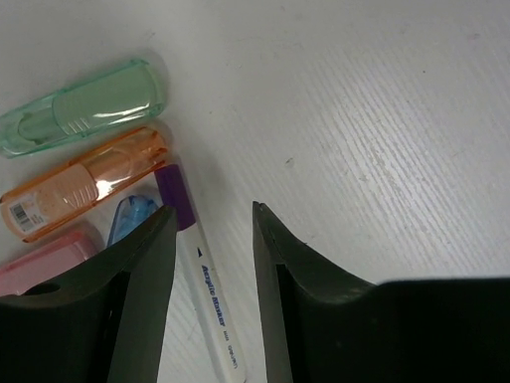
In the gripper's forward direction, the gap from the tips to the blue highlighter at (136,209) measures 2.1 centimetres.
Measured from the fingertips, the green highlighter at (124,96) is 6.7 centimetres away.
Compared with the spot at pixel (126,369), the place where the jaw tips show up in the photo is higher.
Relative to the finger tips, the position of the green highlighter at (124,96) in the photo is higher.
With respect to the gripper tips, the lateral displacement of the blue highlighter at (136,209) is 3.7 centimetres left.
